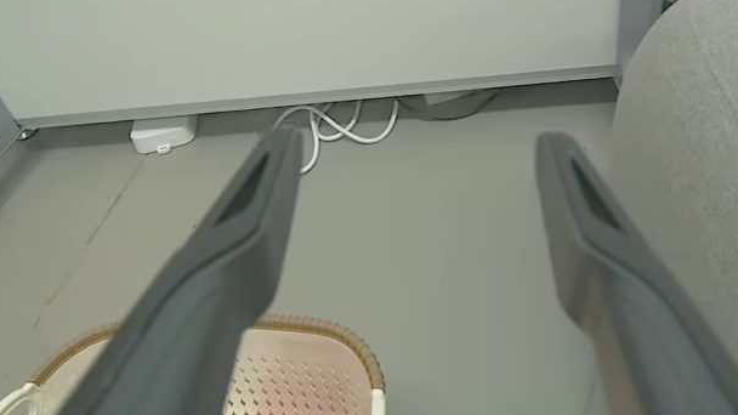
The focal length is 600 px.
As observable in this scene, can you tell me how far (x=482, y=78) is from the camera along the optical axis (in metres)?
0.80

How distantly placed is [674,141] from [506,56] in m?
0.45

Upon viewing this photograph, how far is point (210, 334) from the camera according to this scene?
76 mm

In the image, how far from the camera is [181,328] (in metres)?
0.07

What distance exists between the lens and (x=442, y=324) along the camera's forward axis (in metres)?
0.65

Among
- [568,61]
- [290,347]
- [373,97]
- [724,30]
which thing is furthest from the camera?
[373,97]

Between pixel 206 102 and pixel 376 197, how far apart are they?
0.30 meters

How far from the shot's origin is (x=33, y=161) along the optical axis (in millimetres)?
1002

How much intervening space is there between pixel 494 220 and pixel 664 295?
665 mm

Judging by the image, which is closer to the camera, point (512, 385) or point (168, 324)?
point (168, 324)

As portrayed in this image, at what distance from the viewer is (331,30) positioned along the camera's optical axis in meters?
0.77

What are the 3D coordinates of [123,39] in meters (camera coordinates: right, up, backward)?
(-0.342, 0.233, -0.824)

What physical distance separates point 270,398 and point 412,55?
462 mm

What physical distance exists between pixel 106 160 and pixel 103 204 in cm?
10.5

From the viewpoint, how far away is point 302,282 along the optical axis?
722mm

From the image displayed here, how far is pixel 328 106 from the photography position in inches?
37.17

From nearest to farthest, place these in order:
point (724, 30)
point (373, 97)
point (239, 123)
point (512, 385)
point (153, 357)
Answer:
1. point (153, 357)
2. point (724, 30)
3. point (512, 385)
4. point (373, 97)
5. point (239, 123)

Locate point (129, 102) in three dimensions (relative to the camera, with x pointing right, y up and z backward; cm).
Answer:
(-36.2, 15.9, -90.9)

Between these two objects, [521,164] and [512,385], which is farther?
[521,164]

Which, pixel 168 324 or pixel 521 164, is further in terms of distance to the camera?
pixel 521 164

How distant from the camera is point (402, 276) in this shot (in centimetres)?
70.0

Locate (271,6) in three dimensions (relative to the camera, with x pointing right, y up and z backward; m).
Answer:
(-0.130, 0.262, -0.759)

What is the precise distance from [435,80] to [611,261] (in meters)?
0.77
